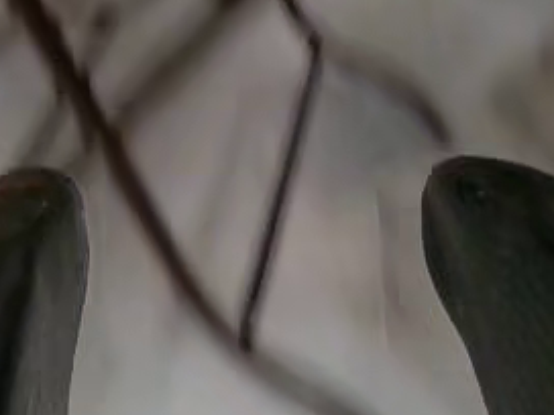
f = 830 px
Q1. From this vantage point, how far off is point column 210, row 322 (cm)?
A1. 71.8 cm

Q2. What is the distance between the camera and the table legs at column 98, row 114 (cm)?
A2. 57.0 cm

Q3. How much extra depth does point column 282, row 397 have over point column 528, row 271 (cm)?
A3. 77.6 cm

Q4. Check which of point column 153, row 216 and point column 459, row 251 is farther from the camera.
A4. point column 153, row 216

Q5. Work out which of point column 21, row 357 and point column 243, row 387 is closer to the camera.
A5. point column 21, row 357

